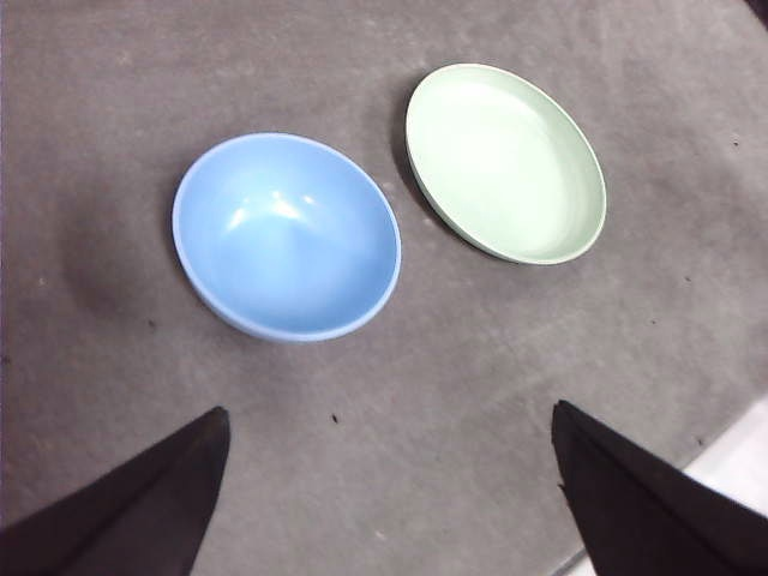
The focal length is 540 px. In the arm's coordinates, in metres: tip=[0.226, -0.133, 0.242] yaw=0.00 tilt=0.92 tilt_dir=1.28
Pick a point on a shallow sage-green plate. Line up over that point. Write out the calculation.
Shallow sage-green plate: at (504, 162)
Going straight down, the gripper lands at: (256, 526)
Gap right in the image ≈ 0.183 m
Gap up in the image ≈ 0.309 m
Image right, in the arm's axes = (cos(yaw), sin(yaw)) = (cos(0.00), sin(0.00)) = (1.000, 0.000)
Image up, in the arm's axes = (-sin(yaw), cos(yaw)) = (0.000, 1.000)
Move = gap right × image right + gap up × image up = 0.183 × (1.000, 0.000) + 0.309 × (0.000, 1.000) = (0.183, 0.309) m
Target = tip + move = (0.226, -0.133) + (0.183, 0.309) = (0.409, 0.176) m
Distance to move = √(0.183² + 0.309²) = 0.359 m
Lined up to begin with (within 0.02 m)? 0.359 ≥ 0.02, so no
